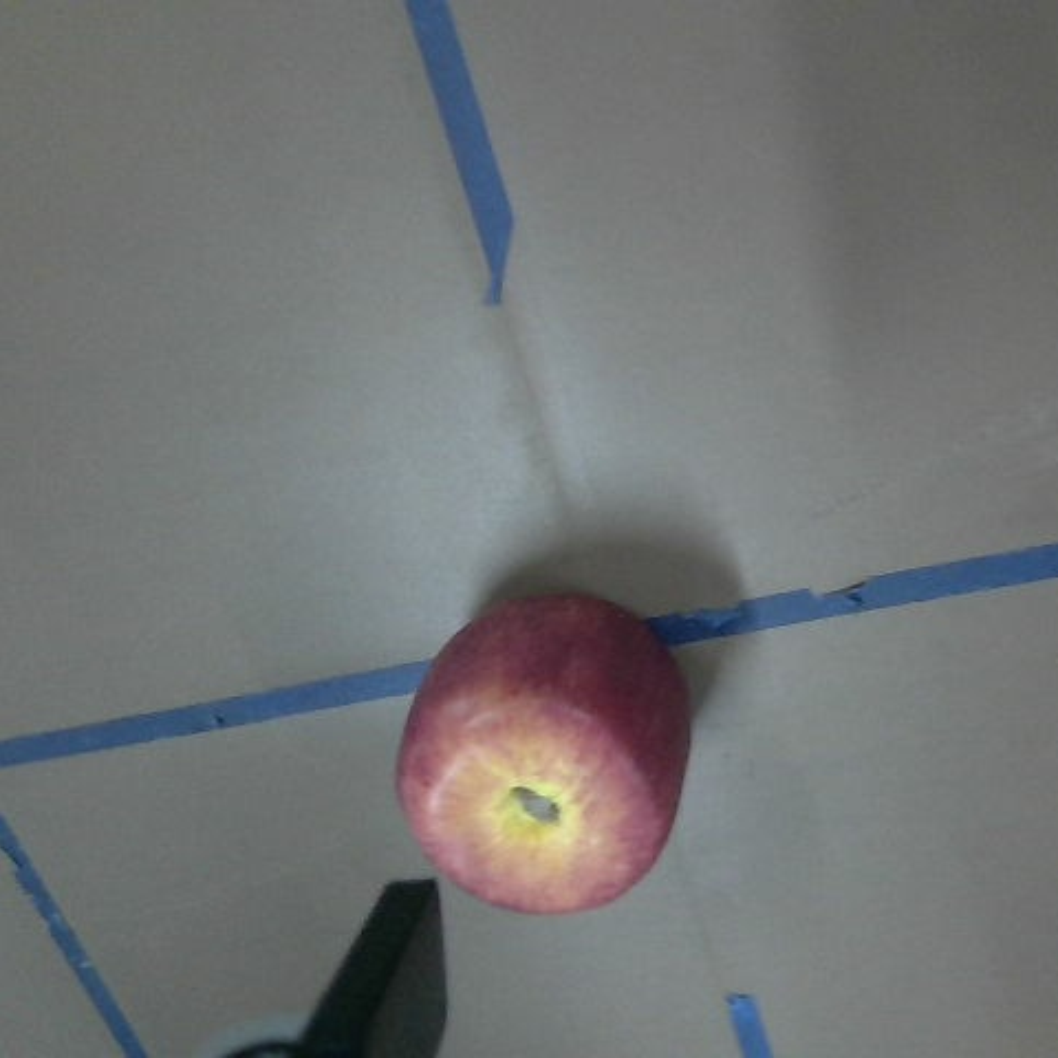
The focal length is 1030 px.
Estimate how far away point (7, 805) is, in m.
0.346
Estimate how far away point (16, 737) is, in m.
0.334
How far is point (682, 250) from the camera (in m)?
0.246
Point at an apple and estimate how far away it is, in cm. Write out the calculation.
Location: (543, 750)
Opposite edges: (509, 906), (578, 596)
Apparent span = sqrt((578 - 509)^2 + (906 - 596)^2) = 318 px
Actual span: about 7.8 cm
Distance from the camera = focal length * actual span / apparent span = 1030 * 7.8 / 318 = 25.3 cm
